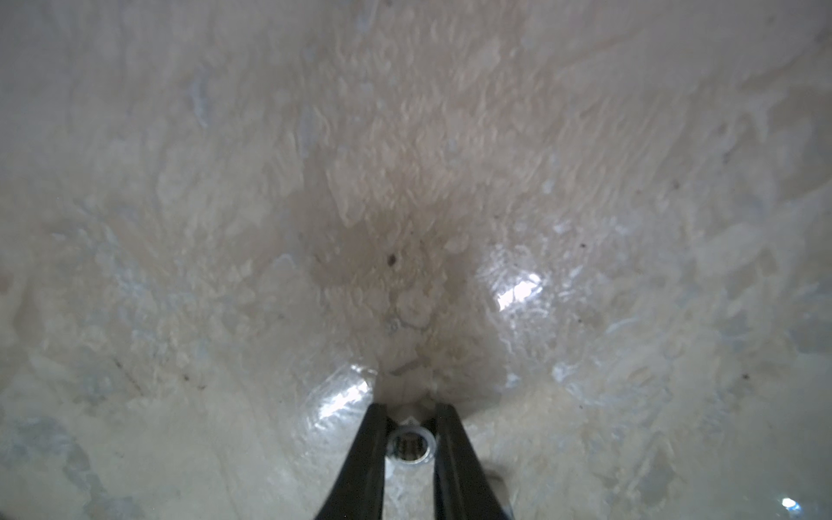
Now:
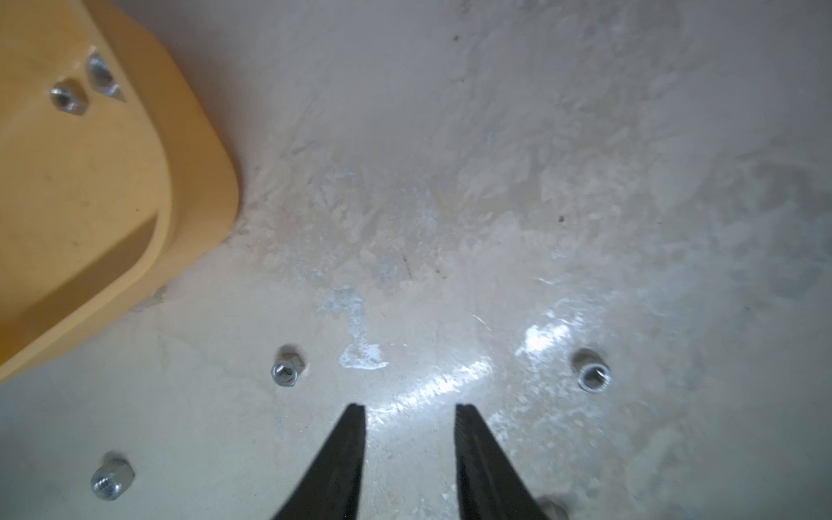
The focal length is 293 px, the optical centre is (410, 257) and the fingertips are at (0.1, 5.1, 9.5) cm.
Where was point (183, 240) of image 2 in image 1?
out of view
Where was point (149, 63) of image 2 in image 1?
out of view
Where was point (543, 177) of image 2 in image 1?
[337, 173]
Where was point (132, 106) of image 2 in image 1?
out of view
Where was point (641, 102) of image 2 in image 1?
out of view
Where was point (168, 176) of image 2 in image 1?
out of view
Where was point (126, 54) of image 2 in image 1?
out of view
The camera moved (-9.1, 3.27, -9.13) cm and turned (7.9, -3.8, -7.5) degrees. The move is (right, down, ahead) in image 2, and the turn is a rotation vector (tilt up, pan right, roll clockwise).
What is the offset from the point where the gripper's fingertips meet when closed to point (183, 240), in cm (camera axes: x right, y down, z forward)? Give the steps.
Match in image 1: out of view, so can't triangulate
Depth by eye ≈ 15.0 cm
Right of the camera = (x − centre x) × depth / focal length = (183 − 410) × 15.0 / 293 = -11.6 cm
Down from the camera = (y − centre y) × depth / focal length = (240 − 257) × 15.0 / 293 = -0.9 cm
From the fingertips = (right, down, depth) − fingertips = (-11.6, -0.9, 15.0) − (0.1, 5.1, 9.5) = (-11.7, -6.0, 5.5) cm
If I closed now, would that point be between the fingertips? no
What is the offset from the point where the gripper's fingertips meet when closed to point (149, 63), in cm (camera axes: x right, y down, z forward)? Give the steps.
Match in image 1: out of view, so can't triangulate
Depth by eye ≈ 15.1 cm
Right of the camera ≈ -13.6 cm
Down from the camera ≈ -9.4 cm
From the fingertips = (right, down, depth) − fingertips = (-13.6, -9.4, 15.1) − (0.1, 5.1, 9.5) = (-13.7, -14.5, 5.6) cm
If I closed now, would that point be between the fingertips? no
